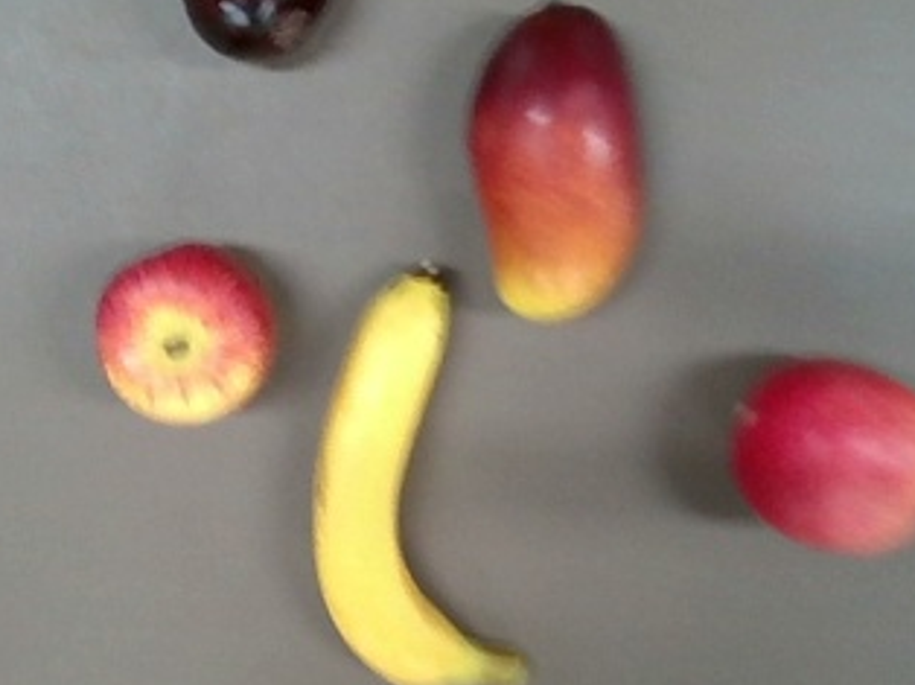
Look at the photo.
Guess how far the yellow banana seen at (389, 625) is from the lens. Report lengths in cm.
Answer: The yellow banana seen at (389, 625) sits about 48.5 cm away.
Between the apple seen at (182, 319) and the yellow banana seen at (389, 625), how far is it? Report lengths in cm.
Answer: About 16.0 cm.
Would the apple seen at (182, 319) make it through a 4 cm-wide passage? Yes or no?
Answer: No
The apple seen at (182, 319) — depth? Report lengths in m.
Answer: The camera is 0.437 m from the apple seen at (182, 319).
